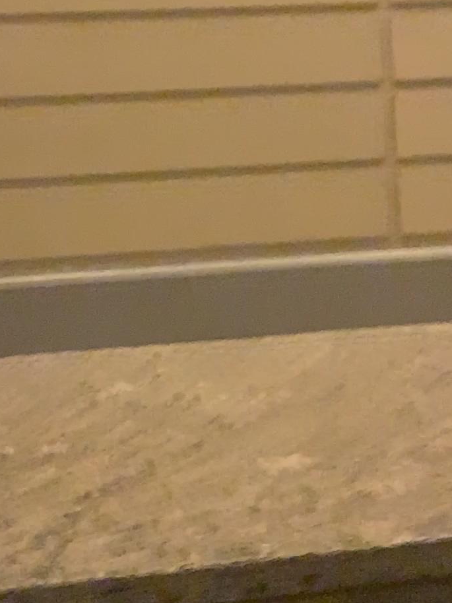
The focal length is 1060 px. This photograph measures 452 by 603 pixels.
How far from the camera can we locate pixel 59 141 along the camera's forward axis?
383 cm

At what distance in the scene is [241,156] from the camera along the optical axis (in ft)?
13.1

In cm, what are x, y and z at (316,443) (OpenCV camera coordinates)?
(18, 29, 220)

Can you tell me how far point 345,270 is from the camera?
13.3 ft

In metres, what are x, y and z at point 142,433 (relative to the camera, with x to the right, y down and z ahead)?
(-0.19, 0.30, 2.39)

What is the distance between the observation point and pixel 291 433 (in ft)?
7.55

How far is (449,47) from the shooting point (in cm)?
410

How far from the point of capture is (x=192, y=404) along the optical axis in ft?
8.77

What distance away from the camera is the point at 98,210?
389cm

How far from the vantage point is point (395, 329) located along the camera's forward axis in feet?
12.0

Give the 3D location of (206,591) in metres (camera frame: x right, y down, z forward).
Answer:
(-0.03, 0.43, 1.61)

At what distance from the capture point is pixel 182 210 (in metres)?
3.96
